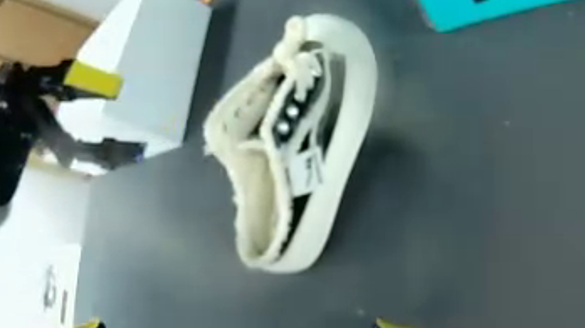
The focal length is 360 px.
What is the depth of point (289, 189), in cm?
27.8
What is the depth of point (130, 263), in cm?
58.6
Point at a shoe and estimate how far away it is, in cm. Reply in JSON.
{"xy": [286, 132], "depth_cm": 26.7}
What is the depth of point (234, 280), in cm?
39.3
